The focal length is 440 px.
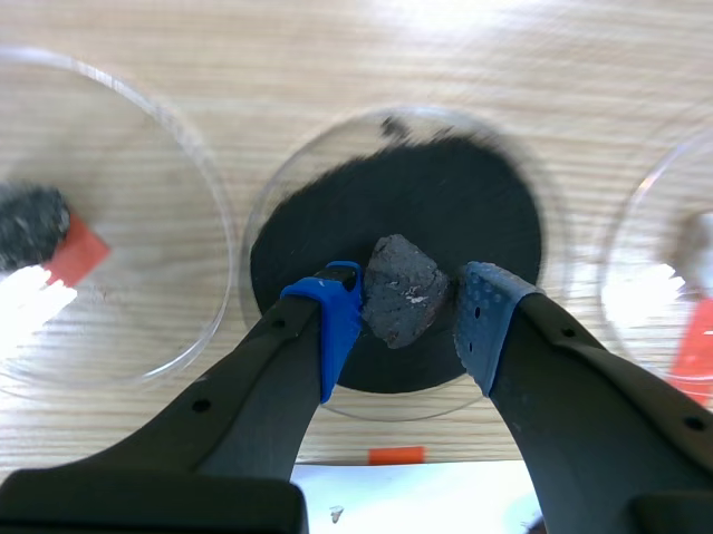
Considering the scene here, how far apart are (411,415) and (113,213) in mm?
114

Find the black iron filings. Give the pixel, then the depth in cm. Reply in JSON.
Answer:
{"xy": [445, 205], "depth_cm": 12.6}

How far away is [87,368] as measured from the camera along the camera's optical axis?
13.5 centimetres

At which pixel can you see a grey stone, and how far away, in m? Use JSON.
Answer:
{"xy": [27, 221], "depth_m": 0.103}

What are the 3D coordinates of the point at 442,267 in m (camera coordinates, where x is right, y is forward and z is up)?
(0.026, 0.133, 0.000)

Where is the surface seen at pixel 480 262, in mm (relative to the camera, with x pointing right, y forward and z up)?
(38, 134, 1)

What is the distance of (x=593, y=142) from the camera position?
126 millimetres

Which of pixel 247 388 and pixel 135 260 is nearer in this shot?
pixel 247 388

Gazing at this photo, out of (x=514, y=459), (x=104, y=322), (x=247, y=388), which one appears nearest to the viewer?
(x=247, y=388)

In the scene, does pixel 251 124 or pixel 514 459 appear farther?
pixel 514 459

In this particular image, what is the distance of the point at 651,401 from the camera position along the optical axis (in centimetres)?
7.4

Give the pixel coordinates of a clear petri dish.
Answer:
[279,184]

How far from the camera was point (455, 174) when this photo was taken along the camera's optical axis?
0.406 ft

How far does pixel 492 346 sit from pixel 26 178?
0.435 feet

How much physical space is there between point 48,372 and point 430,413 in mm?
124

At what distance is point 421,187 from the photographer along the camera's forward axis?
0.124 m

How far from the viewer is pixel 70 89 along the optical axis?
0.357 ft

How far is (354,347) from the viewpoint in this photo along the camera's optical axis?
13.8cm

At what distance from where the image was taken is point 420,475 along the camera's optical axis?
0.163m

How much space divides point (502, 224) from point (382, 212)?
0.036 meters
